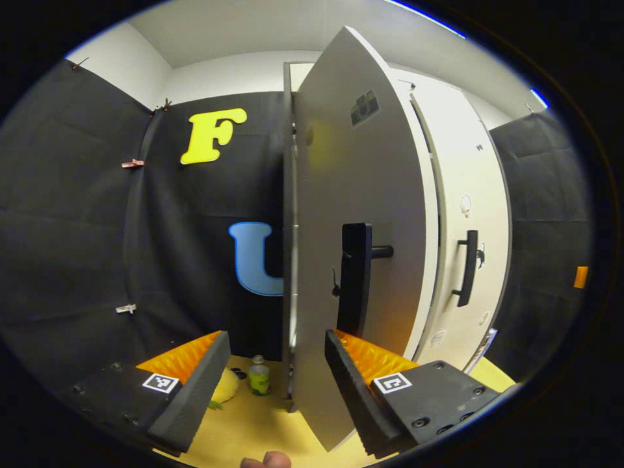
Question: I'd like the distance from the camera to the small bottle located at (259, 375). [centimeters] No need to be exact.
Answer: roughly 46 cm

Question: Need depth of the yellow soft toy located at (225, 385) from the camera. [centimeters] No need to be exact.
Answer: roughly 42 cm

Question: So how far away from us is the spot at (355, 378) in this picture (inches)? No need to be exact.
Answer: roughly 3 in

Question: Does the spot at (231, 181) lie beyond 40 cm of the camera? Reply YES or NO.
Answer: YES

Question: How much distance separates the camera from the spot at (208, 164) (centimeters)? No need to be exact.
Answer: roughly 72 cm

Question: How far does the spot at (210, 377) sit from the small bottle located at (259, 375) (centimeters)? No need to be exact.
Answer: roughly 55 cm

